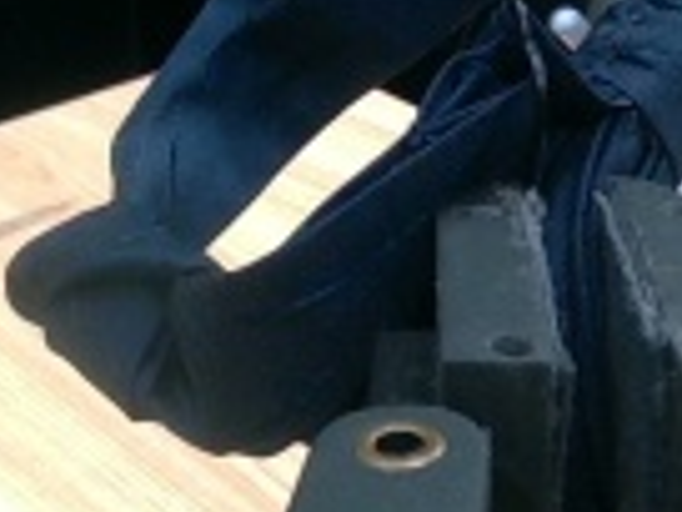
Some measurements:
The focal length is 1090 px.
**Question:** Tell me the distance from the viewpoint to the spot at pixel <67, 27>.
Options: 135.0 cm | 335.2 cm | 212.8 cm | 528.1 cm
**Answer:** 135.0 cm

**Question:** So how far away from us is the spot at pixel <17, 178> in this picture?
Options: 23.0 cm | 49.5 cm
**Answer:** 49.5 cm

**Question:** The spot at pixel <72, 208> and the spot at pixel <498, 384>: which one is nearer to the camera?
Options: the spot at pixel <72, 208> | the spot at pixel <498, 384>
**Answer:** the spot at pixel <498, 384>

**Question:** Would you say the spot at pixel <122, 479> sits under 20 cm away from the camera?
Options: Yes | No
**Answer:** No

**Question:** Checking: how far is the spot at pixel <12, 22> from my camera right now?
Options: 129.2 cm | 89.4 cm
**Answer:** 129.2 cm

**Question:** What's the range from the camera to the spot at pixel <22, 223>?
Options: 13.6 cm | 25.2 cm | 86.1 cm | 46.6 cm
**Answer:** 46.6 cm

